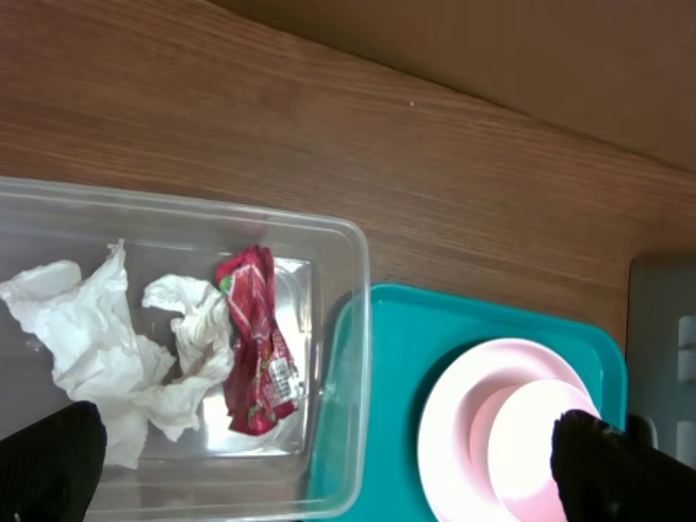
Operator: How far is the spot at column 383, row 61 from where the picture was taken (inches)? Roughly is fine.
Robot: Somewhere near 18 inches.
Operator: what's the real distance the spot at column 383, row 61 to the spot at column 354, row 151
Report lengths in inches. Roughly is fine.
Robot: Close to 4 inches.
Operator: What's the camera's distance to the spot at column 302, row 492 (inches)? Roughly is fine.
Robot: The spot at column 302, row 492 sits about 14 inches away.
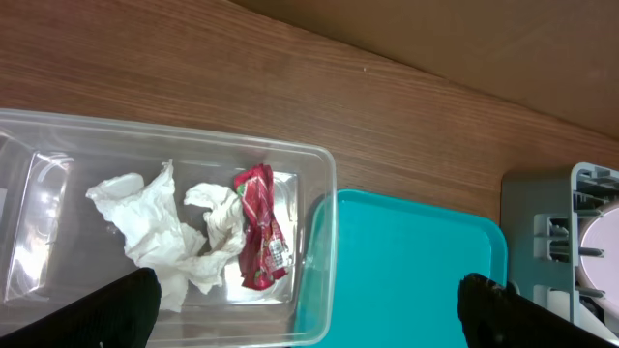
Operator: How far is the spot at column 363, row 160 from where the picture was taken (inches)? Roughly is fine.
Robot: Somewhere near 17 inches.
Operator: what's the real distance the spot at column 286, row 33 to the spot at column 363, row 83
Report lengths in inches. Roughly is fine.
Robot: Close to 5 inches.
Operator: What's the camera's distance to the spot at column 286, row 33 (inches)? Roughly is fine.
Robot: The spot at column 286, row 33 sits about 17 inches away.
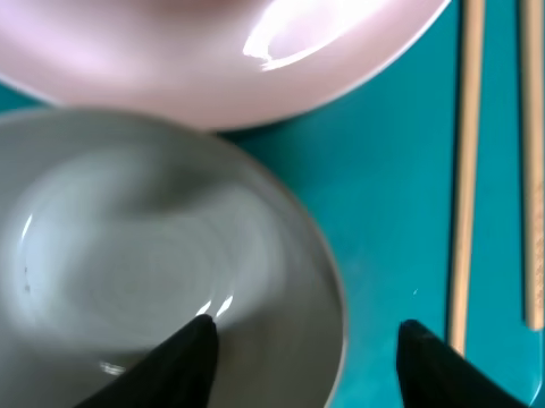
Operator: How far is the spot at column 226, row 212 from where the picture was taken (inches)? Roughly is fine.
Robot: Somewhere near 5 inches.
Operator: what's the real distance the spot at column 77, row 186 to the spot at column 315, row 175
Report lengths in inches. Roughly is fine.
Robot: Close to 3 inches.
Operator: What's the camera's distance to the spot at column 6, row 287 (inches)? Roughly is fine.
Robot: The spot at column 6, row 287 sits about 5 inches away.
